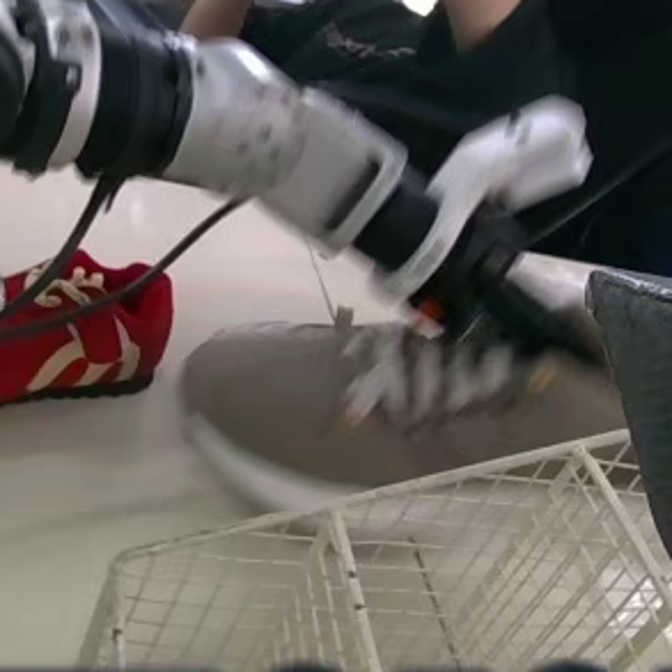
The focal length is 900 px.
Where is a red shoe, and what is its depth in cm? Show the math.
Position in the image: (106, 352)
Edge pixels: (69, 265), (81, 396)
Size in the image = √((81 - 69)² + (396 - 265)²) = 132 px
Actual size ≈ 7.0 cm
Distance = focal length · actual size / size in the image = 900 · 7.0 / 132 = 47.7 cm
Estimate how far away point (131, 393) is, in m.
0.499
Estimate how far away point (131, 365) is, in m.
0.478
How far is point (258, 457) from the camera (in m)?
0.450
